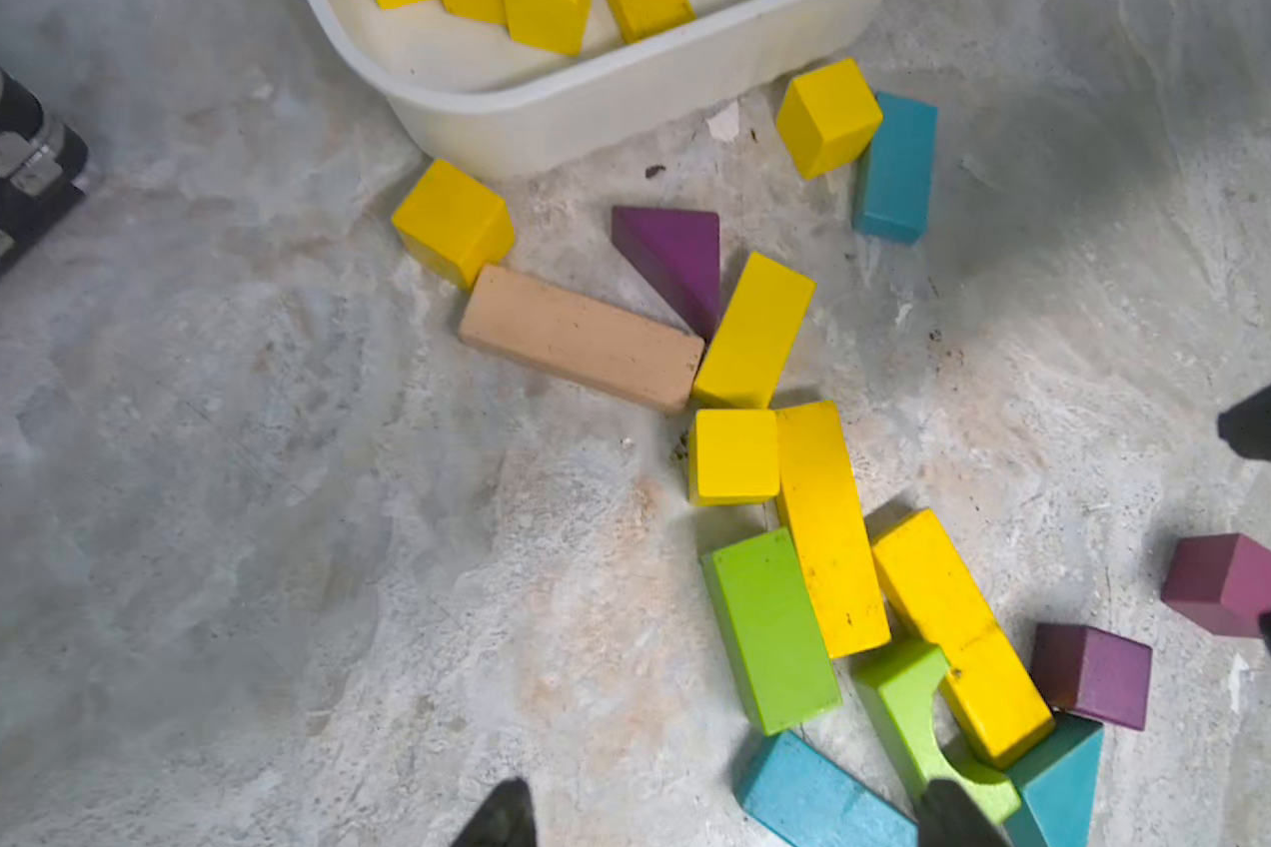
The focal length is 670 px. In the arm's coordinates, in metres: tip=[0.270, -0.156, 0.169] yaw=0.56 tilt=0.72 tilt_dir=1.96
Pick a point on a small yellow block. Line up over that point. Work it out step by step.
Small yellow block: at (454, 221)
Going straight down, the gripper lands at: (662, 676)
Offset right in the image ≈ -0.080 m
Offset up in the image ≈ 0.151 m
Image right, in the arm's axes = (cos(yaw), sin(yaw)) = (cos(0.56), sin(0.56)) = (0.847, 0.531)
Image up, in the arm's axes = (-sin(yaw), cos(yaw)) = (-0.531, 0.847)
Move = offset right × image right + offset up × image up = -0.080 × (0.847, 0.531) + 0.151 × (-0.531, 0.847) = (-0.148, 0.085) m
Goal = tip + move = (0.270, -0.156) + (-0.148, 0.085) = (0.122, -0.071) m
Distance to move = √((-0.148)² + 0.085²) = 0.171 m
Lined up before moving (within 0.02 m)? 0.171 ≥ 0.02, so no
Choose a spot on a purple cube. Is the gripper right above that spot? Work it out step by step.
Purple cube: at (1087, 666)
Going straight down, the gripper lands at: (662, 676)
Offset right in the image ≈ 0.154 m
Offset up in the image ≈ 0.003 m
Image right, in the arm's axes = (cos(yaw), sin(yaw)) = (cos(0.56), sin(0.56)) = (0.847, 0.531)
Image up, in the arm's axes = (-sin(yaw), cos(yaw)) = (-0.531, 0.847)
Move = offset right × image right + offset up × image up = 0.154 × (0.847, 0.531) + 0.003 × (-0.531, 0.847) = (0.129, 0.084) m
Goal = tip + move = (0.270, -0.156) + (0.129, 0.084) = (0.399, -0.072) m
Distance to move = √(0.129² + 0.084²) = 0.154 m
Lined up (within 0.02 m)? 0.154 ≥ 0.02, so no
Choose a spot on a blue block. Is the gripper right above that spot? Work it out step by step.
Blue block: at (800, 795)
Going straight down, the gripper lands at: (662, 676)
Offset right in the image ≈ 0.048 m
Offset up in the image ≈ -0.037 m
Image right, in the arm's axes = (cos(yaw), sin(yaw)) = (cos(0.56), sin(0.56)) = (0.847, 0.531)
Image up, in the arm's axes = (-sin(yaw), cos(yaw)) = (-0.531, 0.847)
Move = offset right × image right + offset up × image up = 0.048 × (0.847, 0.531) + (-0.037) × (-0.531, 0.847) = (0.060, -0.006) m
Goal = tip + move = (0.270, -0.156) + (0.060, -0.006) = (0.330, -0.162) m
Distance to move = √(0.060² + (-0.006)²) = 0.060 m
Lined up (within 0.02 m)? 0.060 ≥ 0.02, so no
